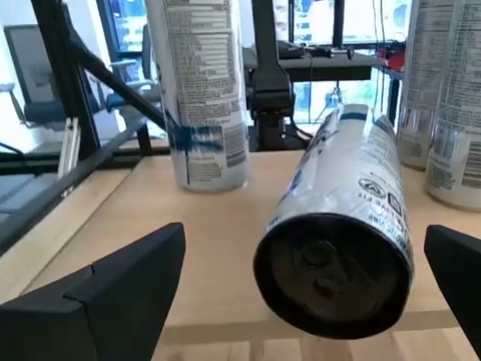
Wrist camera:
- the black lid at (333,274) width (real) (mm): 54
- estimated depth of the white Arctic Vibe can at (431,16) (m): 0.22
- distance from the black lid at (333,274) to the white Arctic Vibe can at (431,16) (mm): 192
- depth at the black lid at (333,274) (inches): 5
